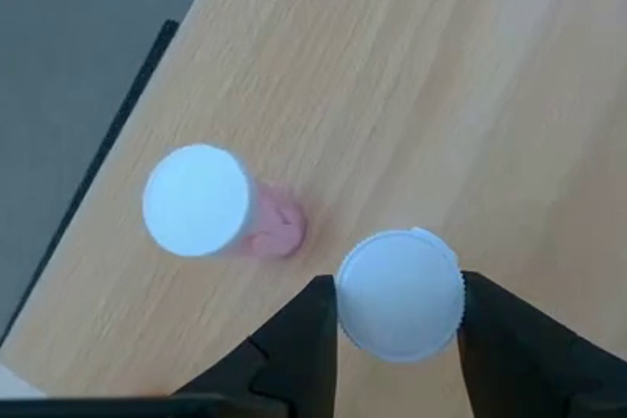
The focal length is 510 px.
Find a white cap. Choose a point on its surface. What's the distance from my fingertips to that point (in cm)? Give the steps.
Where the fingertips would meet: at (393, 298), depth ≈ 11.0 cm
White cap: at (398, 281), depth ≈ 9.9 cm
Ahead = object depth − fingertip depth = 9.9 − 11.0 = -1.1 cm
Right of the fingertips ≈ 0.0 cm
Down from the fingertips ≈ -0.5 cm
Total distance = √(ahead² + right² + down²) = √((-1.1)² + 0.0² + (-0.5)²) = 1.2 cm
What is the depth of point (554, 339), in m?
0.074
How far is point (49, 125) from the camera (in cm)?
121.6
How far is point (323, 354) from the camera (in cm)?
8.3
